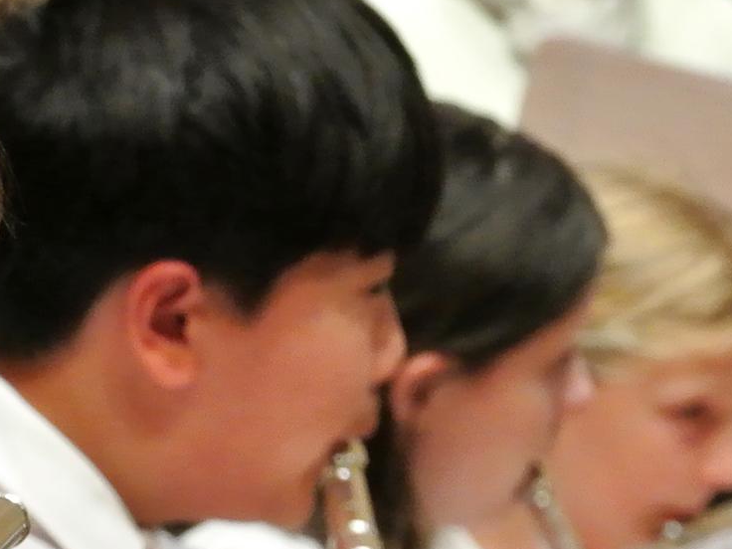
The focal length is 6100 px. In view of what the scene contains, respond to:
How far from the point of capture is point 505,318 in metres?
3.95

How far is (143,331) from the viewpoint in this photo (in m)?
3.32

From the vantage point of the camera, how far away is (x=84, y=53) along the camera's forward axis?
334cm

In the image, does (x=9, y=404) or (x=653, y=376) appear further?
(x=653, y=376)

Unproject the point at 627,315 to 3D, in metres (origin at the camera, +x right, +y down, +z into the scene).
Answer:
(0.19, 0.03, 4.44)

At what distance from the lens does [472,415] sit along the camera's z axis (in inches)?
157

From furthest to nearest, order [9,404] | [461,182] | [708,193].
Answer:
[708,193] > [461,182] > [9,404]

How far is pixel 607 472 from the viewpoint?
447 cm

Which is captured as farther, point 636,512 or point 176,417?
point 636,512

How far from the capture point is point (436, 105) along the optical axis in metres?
4.11

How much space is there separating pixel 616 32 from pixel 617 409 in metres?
1.66

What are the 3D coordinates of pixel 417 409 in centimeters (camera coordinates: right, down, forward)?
(3, 9, 401)

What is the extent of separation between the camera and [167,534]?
346 cm

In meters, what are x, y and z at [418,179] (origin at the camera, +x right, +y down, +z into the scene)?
(0.03, -0.05, 3.33)

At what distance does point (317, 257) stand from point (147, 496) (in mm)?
162

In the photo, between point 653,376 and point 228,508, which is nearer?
point 228,508

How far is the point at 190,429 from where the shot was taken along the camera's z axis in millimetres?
3297

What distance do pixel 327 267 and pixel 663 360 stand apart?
1.13m

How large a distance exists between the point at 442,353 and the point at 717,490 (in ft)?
2.11

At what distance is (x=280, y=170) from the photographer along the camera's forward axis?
3282mm

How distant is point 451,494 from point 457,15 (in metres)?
1.83

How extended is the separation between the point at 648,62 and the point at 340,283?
5.00ft

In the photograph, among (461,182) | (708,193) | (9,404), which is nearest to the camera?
(9,404)
